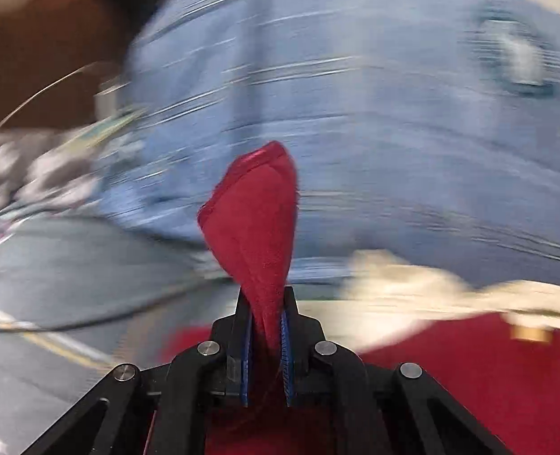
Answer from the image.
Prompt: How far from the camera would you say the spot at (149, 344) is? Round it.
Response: 0.23 m

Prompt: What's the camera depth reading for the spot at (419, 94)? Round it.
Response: 0.24 m

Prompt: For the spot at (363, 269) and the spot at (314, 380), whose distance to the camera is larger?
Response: the spot at (363, 269)

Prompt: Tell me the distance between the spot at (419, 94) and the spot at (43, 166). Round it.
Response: 0.44 m

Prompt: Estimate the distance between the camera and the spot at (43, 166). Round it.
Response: 0.23 m

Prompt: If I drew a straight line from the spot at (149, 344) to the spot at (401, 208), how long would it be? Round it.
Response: 0.29 m

